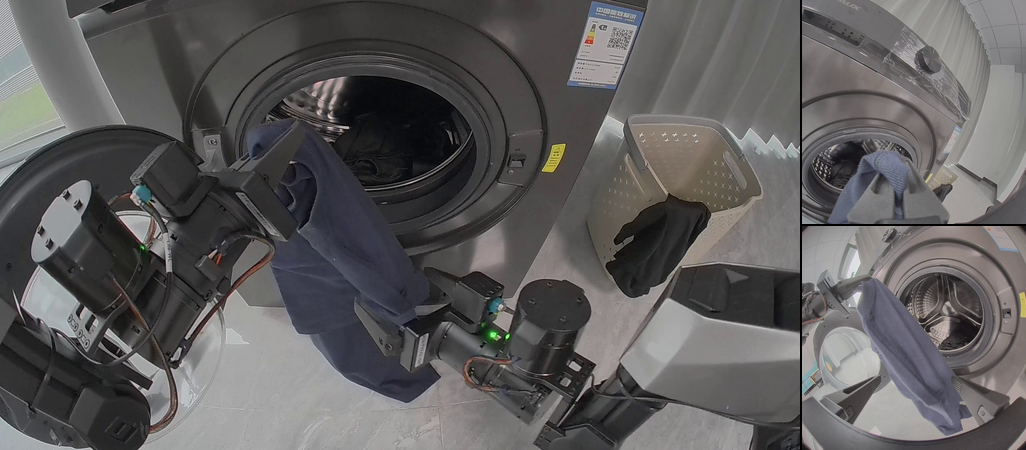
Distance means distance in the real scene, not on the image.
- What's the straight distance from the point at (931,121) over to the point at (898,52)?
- 17.7 cm.
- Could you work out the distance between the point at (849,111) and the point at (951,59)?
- 122.1 cm.
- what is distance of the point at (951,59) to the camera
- 102.9 cm.
